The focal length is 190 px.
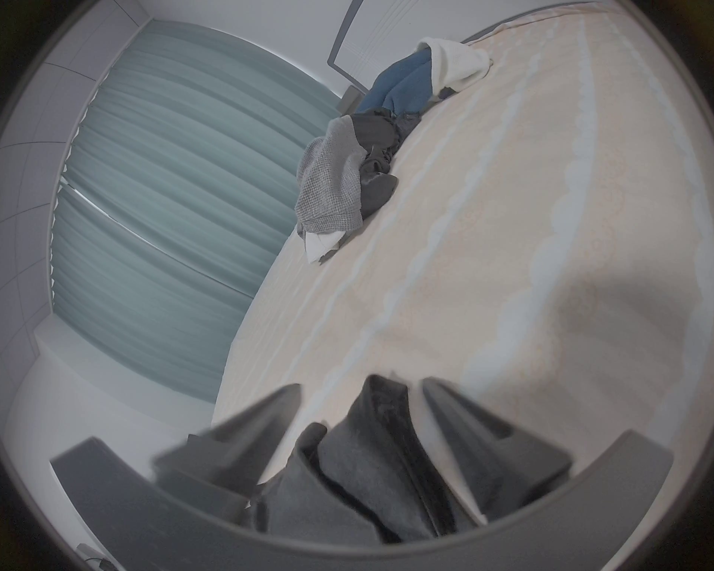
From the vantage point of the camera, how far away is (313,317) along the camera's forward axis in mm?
235

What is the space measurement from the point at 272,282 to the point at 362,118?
0.617 meters

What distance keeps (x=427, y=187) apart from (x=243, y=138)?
1.528 meters

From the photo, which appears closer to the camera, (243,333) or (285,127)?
(243,333)

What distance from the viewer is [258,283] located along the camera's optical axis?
1487 millimetres

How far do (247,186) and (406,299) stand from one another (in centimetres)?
151.2

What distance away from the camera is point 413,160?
223mm

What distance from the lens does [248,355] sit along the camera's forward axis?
49.0 centimetres

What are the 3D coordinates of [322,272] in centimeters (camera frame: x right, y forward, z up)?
(-5.0, 28.3, 2.0)

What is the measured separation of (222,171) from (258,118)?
0.454 metres

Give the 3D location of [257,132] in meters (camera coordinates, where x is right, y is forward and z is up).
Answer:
(-0.697, 1.045, 1.070)

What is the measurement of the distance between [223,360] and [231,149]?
1.860 meters

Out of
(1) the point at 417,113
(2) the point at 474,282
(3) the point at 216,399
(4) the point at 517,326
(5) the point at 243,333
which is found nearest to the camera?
(4) the point at 517,326

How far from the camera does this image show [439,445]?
6.8 cm

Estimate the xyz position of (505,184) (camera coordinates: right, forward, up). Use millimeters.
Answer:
(96, 97, 65)

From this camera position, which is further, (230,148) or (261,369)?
(230,148)

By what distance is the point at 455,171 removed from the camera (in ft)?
0.471

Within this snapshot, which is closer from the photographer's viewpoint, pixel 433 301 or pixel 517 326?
pixel 517 326

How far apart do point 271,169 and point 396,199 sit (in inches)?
54.90

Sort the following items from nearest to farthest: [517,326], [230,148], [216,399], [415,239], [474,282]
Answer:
[517,326]
[474,282]
[415,239]
[230,148]
[216,399]

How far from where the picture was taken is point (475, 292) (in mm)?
90

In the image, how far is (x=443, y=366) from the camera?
86 mm

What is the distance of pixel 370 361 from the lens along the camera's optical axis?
126mm
